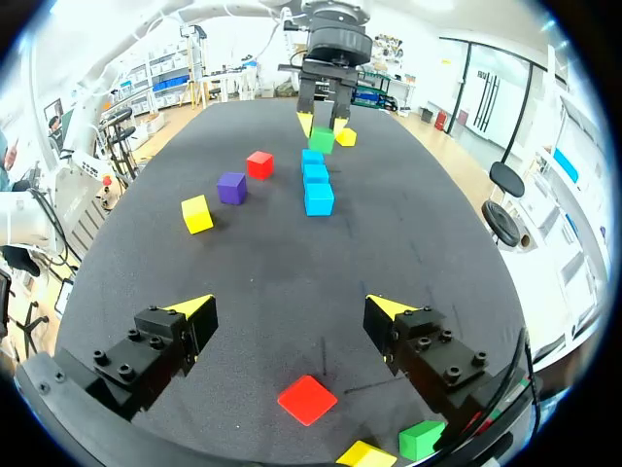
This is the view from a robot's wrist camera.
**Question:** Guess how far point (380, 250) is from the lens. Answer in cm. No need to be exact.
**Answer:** about 23cm

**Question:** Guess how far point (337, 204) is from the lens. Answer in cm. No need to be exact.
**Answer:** about 27cm

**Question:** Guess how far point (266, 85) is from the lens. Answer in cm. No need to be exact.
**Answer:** about 333cm

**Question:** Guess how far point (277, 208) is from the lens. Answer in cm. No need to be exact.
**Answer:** about 26cm

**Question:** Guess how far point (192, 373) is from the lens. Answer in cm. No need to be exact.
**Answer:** about 13cm

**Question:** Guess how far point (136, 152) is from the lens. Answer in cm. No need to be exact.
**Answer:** about 202cm

